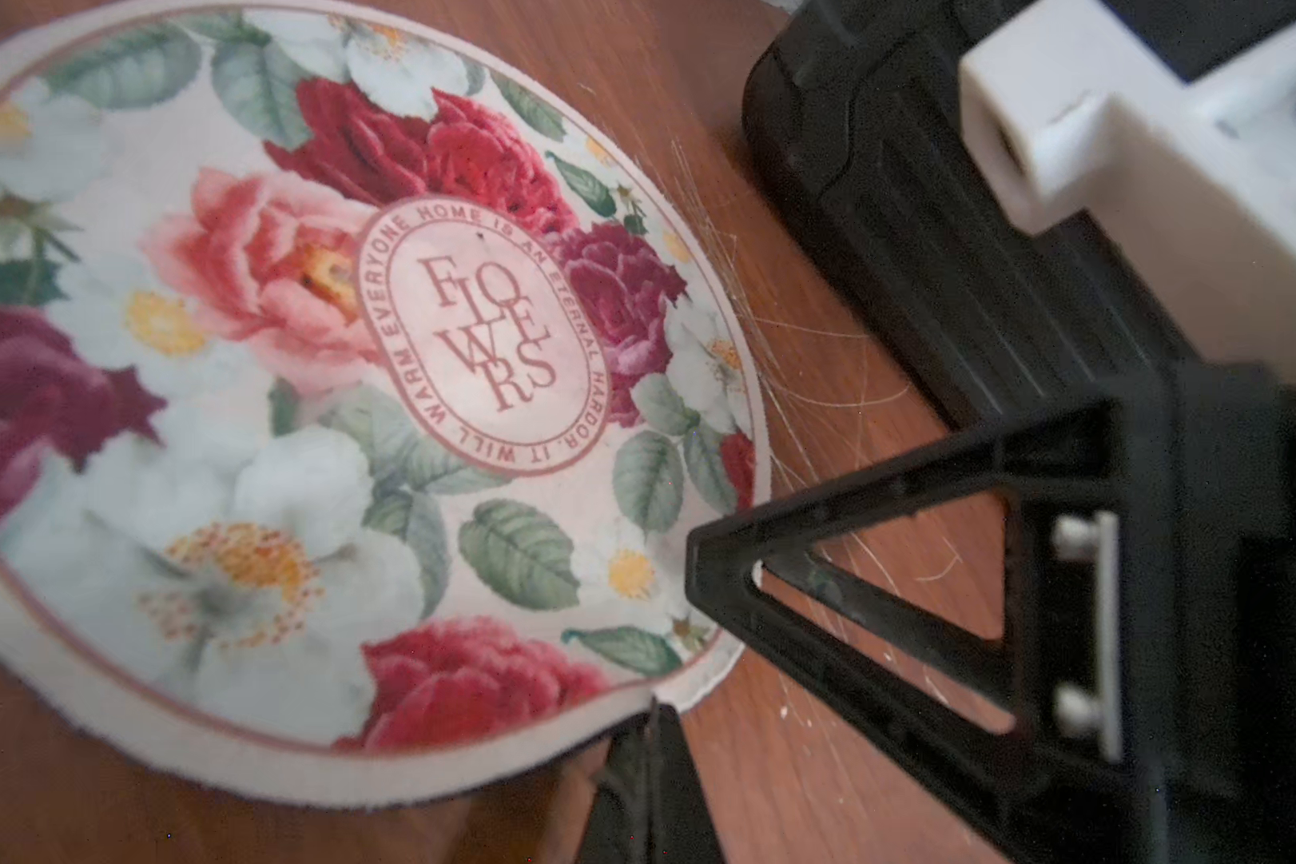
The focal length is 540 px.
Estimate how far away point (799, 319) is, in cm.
21.9
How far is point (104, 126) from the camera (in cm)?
9.4
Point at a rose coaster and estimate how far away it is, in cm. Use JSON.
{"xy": [329, 419], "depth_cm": 9.7}
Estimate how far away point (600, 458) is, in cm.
13.0
